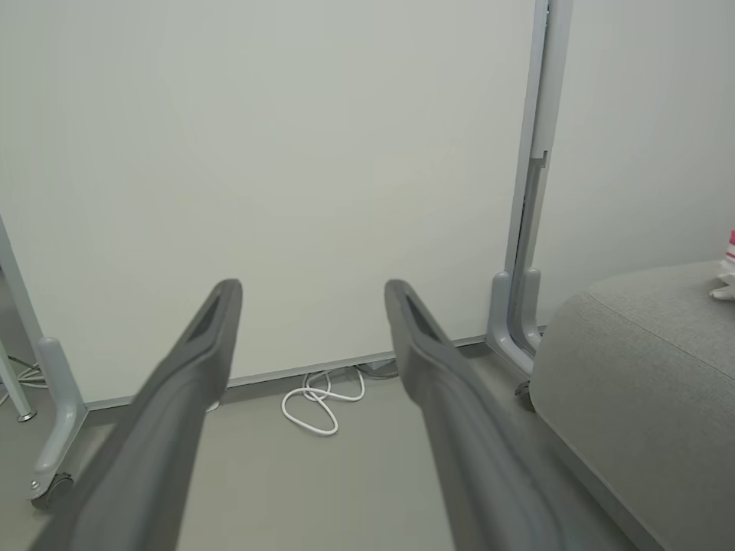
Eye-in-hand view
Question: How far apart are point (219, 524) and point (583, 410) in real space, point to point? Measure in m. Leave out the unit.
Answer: 0.584

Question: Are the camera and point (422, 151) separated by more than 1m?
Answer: no

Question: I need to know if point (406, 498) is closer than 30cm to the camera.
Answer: no

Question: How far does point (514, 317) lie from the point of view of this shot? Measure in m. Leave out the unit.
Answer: 0.953

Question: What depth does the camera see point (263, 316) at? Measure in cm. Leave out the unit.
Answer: 75.7

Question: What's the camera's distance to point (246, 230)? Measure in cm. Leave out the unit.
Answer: 67.7

